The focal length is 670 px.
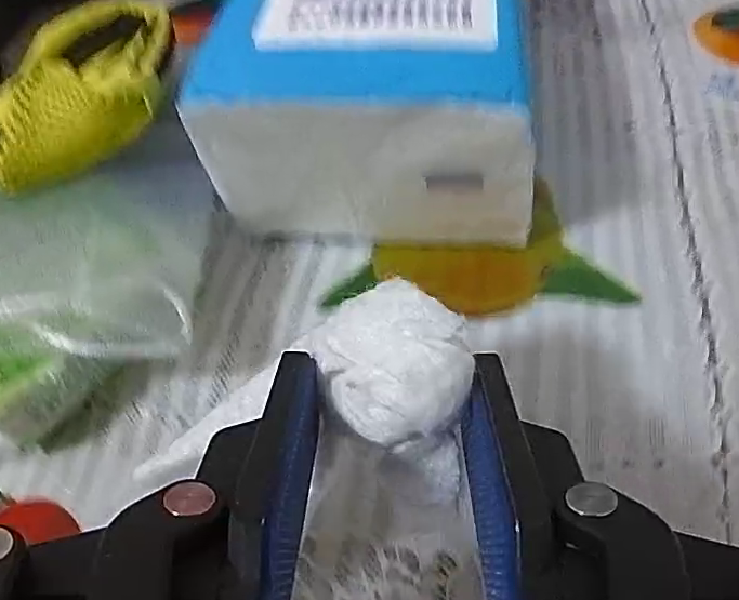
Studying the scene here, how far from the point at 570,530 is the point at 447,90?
0.105m

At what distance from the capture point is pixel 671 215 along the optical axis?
187 millimetres

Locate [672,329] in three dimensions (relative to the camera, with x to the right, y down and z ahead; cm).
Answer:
(8.1, 1.0, 16.6)

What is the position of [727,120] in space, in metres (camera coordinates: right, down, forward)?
(0.127, -0.060, 0.205)

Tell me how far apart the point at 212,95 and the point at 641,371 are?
128 mm

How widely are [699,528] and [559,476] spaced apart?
0.075 meters

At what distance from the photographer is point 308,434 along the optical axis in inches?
4.12

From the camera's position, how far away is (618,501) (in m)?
0.078

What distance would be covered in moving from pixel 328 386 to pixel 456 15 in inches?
4.04

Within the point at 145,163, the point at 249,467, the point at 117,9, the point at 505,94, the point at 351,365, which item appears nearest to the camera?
the point at 249,467

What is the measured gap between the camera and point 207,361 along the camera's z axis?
7.05 inches

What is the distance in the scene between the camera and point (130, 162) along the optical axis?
0.190 metres

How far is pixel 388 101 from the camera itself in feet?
0.486

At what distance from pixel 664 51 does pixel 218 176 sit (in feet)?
0.580

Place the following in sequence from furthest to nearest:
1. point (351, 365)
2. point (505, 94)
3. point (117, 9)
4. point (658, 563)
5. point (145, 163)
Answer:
point (117, 9) > point (145, 163) > point (505, 94) > point (351, 365) > point (658, 563)

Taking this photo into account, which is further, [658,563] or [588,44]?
[588,44]

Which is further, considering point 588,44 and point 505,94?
point 588,44

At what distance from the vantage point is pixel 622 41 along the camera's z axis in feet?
0.768

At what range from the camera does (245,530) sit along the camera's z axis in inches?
3.01

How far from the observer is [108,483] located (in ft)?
0.530

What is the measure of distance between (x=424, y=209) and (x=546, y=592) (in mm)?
125

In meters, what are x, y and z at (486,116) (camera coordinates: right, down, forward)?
(0.027, -0.042, 0.147)

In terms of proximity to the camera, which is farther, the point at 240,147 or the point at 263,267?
the point at 263,267
